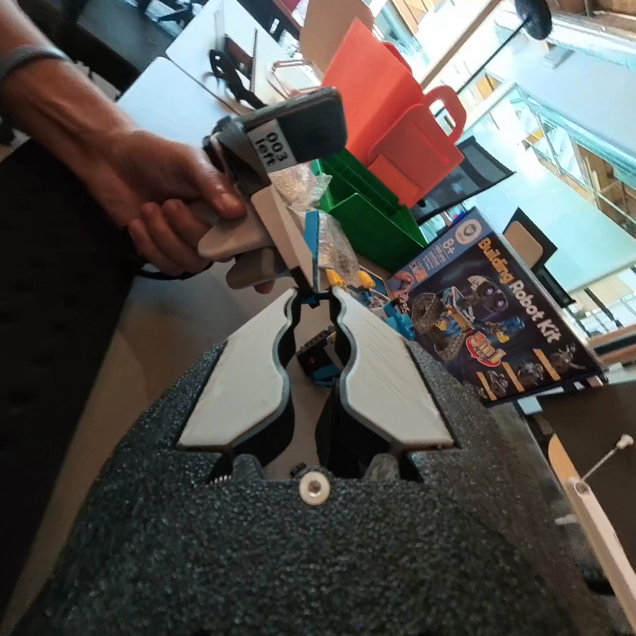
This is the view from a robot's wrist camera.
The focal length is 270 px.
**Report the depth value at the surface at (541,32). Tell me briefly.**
1.992 m, roughly.

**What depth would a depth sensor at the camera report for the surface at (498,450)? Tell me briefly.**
It's 0.062 m away.

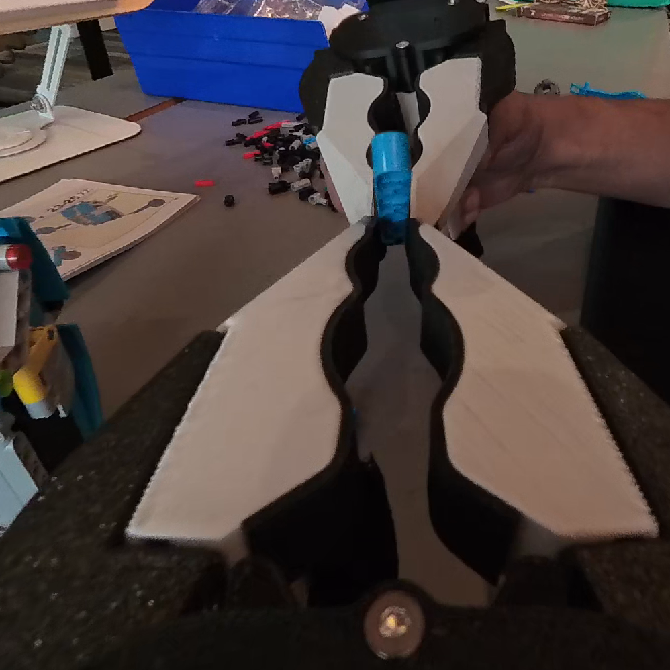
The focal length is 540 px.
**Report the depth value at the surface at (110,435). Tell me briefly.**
0.082 m, roughly.

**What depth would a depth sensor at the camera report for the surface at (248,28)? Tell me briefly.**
It's 0.559 m away.

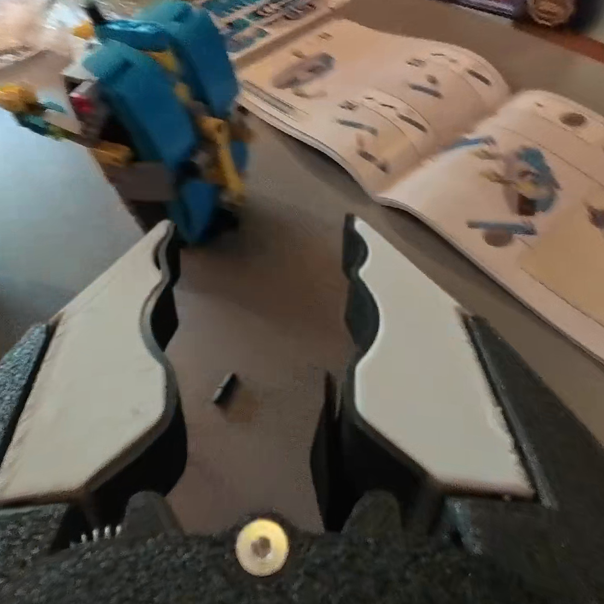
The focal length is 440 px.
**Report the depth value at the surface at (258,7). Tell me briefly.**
0.409 m, roughly.

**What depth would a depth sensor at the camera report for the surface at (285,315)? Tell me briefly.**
It's 0.233 m away.

